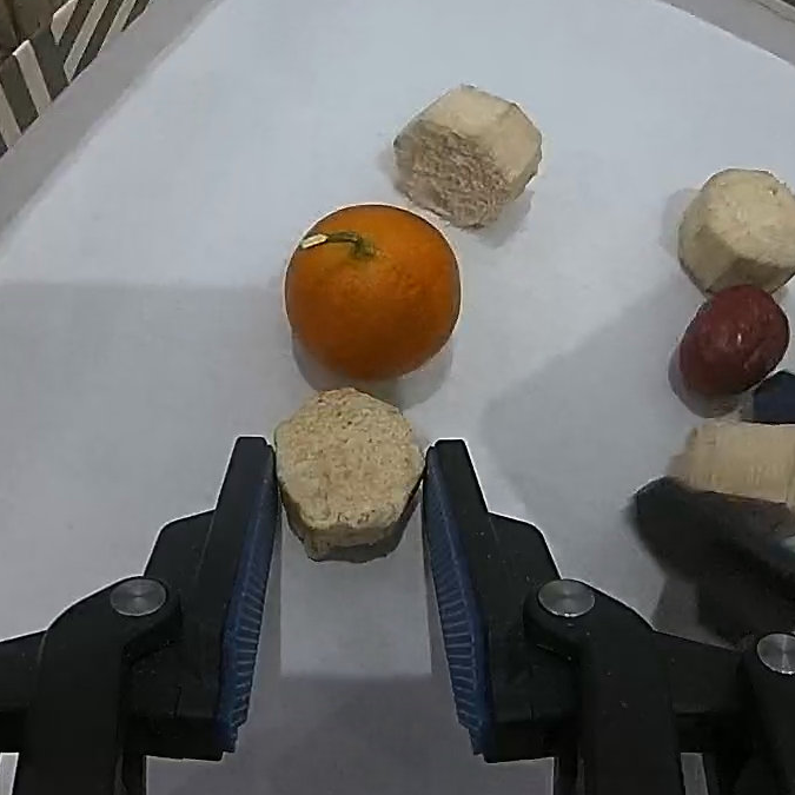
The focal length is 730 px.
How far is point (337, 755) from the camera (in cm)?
10.6
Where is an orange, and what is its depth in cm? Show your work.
Location: (371, 285)
Endpoints: (372, 204), (372, 379)
Apparent size = 379 − 204 = 175 px
True size ≈ 3.1 cm
Distance from the camera = focal length × true size ÷ apparent size = 730 × 3.1 ÷ 175 = 12.9 cm
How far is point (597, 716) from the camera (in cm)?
6.0
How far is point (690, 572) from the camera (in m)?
0.115
